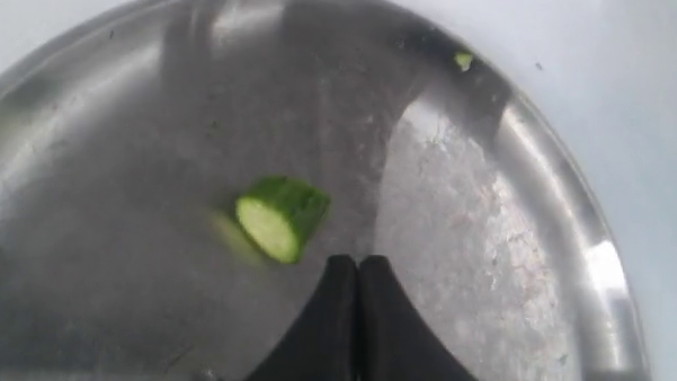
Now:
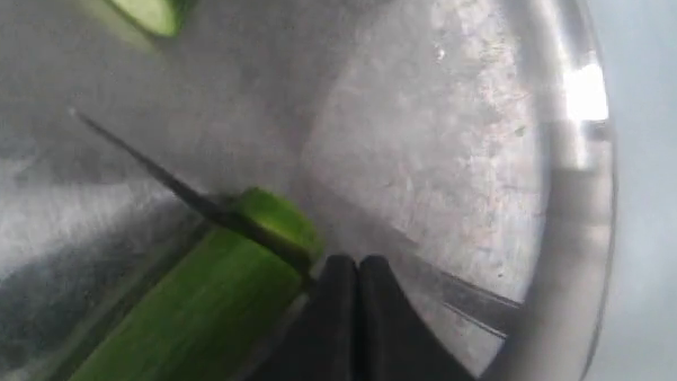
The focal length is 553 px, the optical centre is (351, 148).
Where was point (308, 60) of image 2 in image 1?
hidden
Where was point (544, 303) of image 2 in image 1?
out of view
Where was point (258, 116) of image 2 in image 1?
out of view
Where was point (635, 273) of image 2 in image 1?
out of view
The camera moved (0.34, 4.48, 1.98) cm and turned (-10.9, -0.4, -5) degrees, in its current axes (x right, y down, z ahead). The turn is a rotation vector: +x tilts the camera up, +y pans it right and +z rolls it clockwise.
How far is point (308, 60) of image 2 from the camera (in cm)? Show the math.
In image 1: hidden, so can't triangulate
Estimated depth ≈ 16.1 cm
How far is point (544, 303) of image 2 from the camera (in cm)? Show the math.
In image 1: out of view, so can't triangulate
Estimated depth ≈ 20.6 cm
